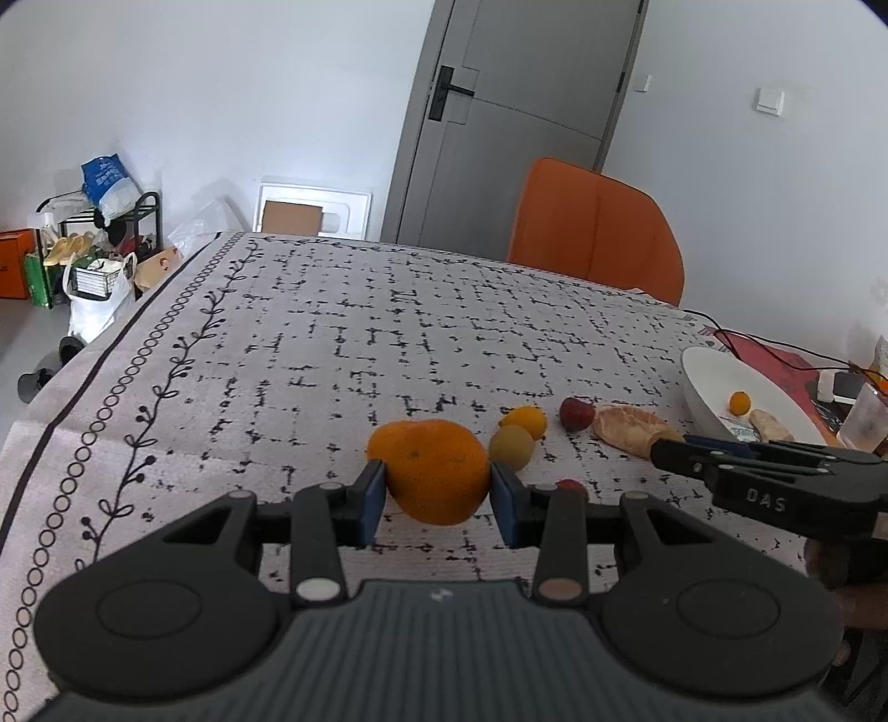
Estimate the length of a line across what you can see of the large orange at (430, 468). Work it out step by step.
Real span ≈ 3.4 cm
Edges: (392, 494), (476, 438)
Span in pixels = √((476 - 392)² + (494 - 438)²) = 101 px
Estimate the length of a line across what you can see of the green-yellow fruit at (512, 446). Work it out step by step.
Real span ≈ 2.6 cm
Edges: (491, 438), (532, 454)
Span in pixels = √((532 - 491)² + (454 - 438)²) = 44 px
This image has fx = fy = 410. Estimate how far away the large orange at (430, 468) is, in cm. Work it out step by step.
Depth = focal length · real span / span in pixels = 410 · 3.4 / 101 = 13.8 cm
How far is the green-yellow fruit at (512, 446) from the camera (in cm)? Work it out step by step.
Depth = focal length · real span / span in pixels = 410 · 2.6 / 44 = 24.2 cm
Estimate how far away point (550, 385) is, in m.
0.315
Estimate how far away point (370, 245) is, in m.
0.488
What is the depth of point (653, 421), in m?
0.277
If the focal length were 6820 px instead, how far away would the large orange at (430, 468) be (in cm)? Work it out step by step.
Depth = focal length · real span / span in pixels = 6820 · 3.4 / 101 = 229.6 cm
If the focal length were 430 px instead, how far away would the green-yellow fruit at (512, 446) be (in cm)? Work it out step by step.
Depth = focal length · real span / span in pixels = 430 · 2.6 / 44 = 25.4 cm
